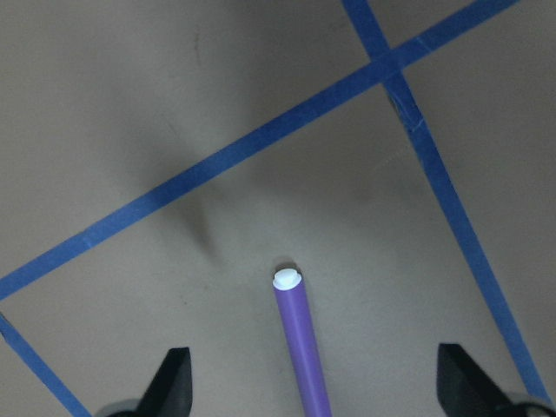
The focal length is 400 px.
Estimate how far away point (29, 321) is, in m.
0.219
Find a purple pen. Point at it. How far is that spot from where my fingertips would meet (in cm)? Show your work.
Where the fingertips would meet: at (311, 354), depth ≈ 16.0 cm
Purple pen: at (288, 286), depth ≈ 20.4 cm
Forward = object depth − fingertip depth = 20.4 − 16.0 = 4.4 cm
Right of the fingertips ≈ -0.8 cm
Down from the fingertips ≈ -1.9 cm
Straight-line distance = √(forward² + right² + down²) = √(4.4² + (-0.8)² + (-1.9)²) = 4.9 cm
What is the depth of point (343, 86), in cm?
18.5
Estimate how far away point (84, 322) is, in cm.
22.0
